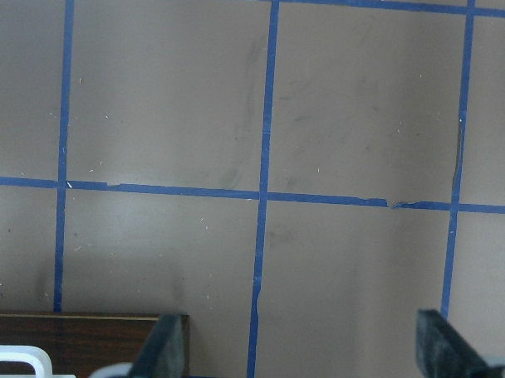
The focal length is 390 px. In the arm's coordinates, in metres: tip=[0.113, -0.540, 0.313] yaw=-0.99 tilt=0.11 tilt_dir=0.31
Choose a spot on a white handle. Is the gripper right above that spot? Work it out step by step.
White handle: at (31, 355)
Spot straight below the gripper: (272, 227)
Error right in the image ~ -0.225 m
Error up in the image ~ -0.094 m
Image right, in the arm's axes = (cos(yaw), sin(yaw)) = (cos(-0.99), sin(-0.99)) = (0.549, -0.836)
Image up, in the arm's axes = (-sin(yaw), cos(yaw)) = (0.836, 0.549)
Move = error right * image right + error up * image up = -0.225 * (0.549, -0.836) + (-0.094) * (0.836, 0.549) = (-0.202, 0.136) m
New position = tip + move = (0.113, -0.540) + (-0.202, 0.136) = (-0.089, -0.404) m
Length of the move = sqrt((-0.202)**2 + 0.136**2) = 0.244 m
Lined up (within 0.02 m)? 0.244 >= 0.02, so no
